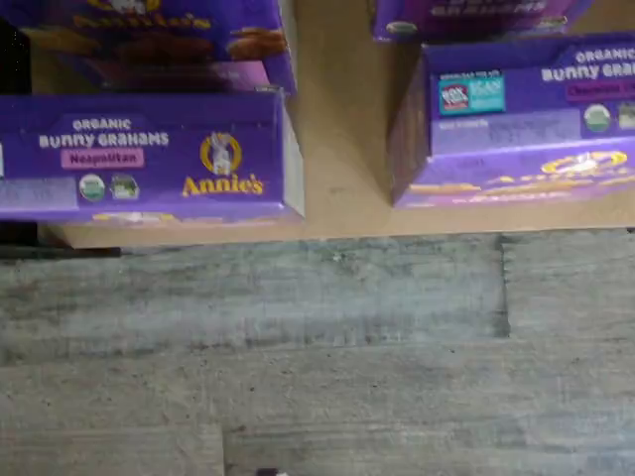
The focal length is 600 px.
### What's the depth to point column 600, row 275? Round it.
Somewhere near 19 in.

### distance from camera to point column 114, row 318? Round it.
Estimated at 20 in.

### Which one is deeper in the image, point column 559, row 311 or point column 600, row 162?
Point column 559, row 311 lies farther out.

